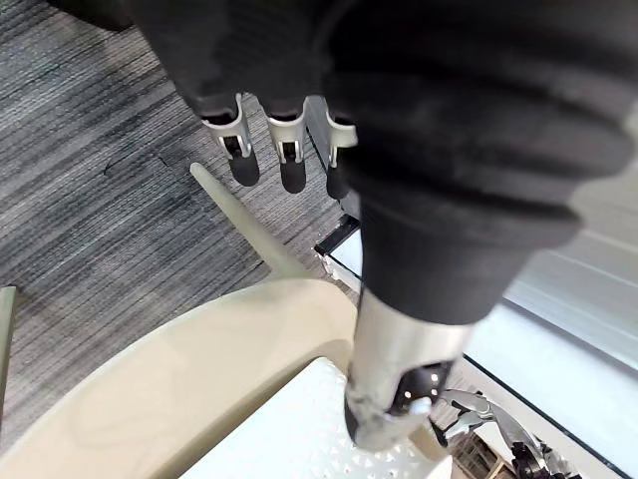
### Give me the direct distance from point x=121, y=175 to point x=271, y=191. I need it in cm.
I get 25.1cm.

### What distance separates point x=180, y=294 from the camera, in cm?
Estimated at 58.6cm.

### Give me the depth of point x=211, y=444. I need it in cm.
Maybe 24.0cm.

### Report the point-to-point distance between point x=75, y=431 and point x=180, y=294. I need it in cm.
About 43.7cm, straight-line.

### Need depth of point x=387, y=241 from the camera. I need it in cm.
6.0cm from the camera.

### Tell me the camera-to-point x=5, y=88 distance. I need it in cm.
36.6cm or so.

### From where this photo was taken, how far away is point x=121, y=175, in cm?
It's roughly 46.2cm from the lens.

